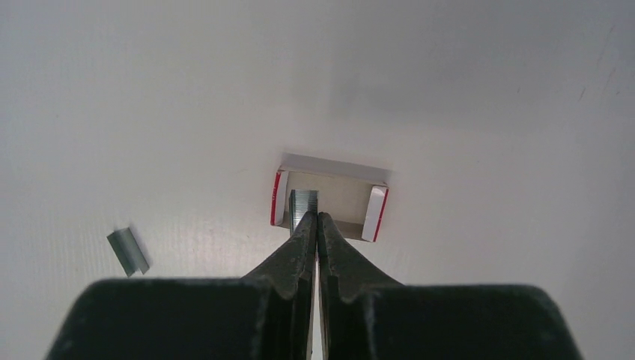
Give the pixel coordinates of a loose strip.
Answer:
(129, 252)

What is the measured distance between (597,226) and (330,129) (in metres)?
0.181

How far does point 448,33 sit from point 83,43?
0.208 m

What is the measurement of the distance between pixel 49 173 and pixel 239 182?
12.9 centimetres

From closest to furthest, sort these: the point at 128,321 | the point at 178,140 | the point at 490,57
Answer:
the point at 128,321
the point at 490,57
the point at 178,140

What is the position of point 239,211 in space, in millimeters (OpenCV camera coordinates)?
(-54, 20, 213)

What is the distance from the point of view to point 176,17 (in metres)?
0.179

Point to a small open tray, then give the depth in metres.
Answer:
(341, 197), 0.204 metres

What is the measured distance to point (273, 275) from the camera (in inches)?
3.04

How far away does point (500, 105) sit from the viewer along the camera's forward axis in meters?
0.184

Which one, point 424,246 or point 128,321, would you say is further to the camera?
point 424,246

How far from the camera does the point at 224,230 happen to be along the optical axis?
0.218 meters

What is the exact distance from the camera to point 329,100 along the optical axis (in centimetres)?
18.8

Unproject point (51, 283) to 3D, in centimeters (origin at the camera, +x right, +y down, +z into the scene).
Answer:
(-20.3, 7.7, 24.0)

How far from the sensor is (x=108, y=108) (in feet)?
0.646

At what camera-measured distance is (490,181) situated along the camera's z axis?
0.649 feet

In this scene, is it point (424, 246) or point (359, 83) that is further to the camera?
point (424, 246)

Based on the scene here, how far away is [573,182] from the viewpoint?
0.642ft
